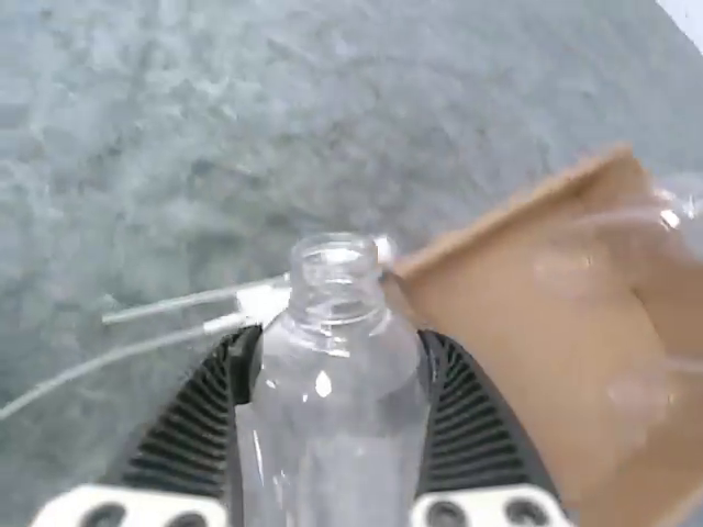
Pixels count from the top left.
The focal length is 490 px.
* **depth of the spot at <421, 18> (cm):** 31.7
* **the spot at <643, 316> camera range (cm):** 29.4
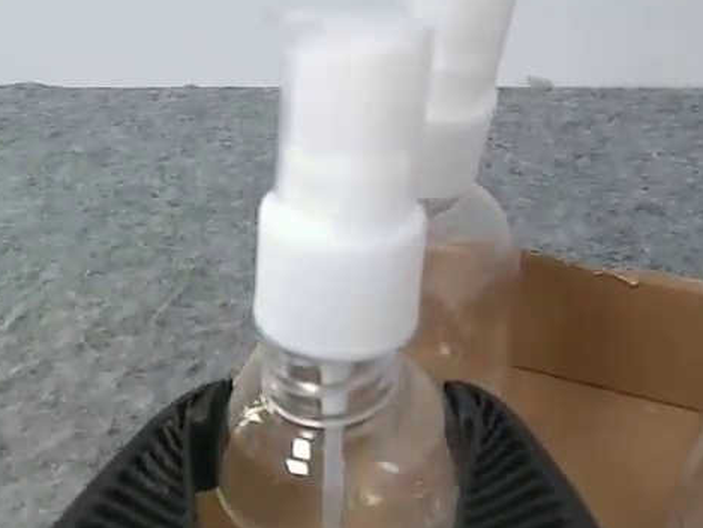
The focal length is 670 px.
* **depth of the shallow brown cardboard box at <591, 317> (cm):** 20.2
* **the spot at <624, 81> camera range (cm):** 35.4
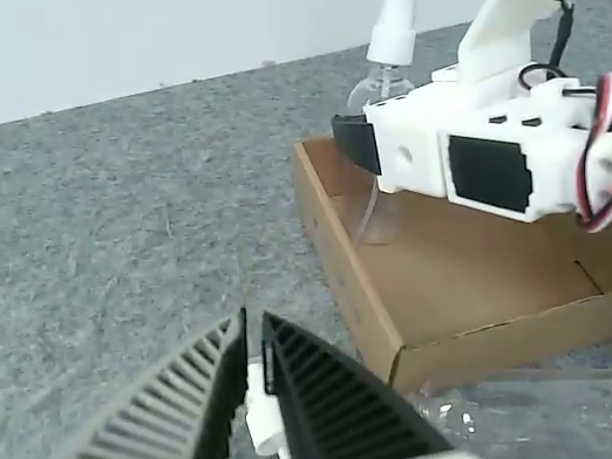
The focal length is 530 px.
* **depth of the white wall at <108, 22> (cm):** 42.0
* **the spot at <205, 141> camera range (cm):** 41.4
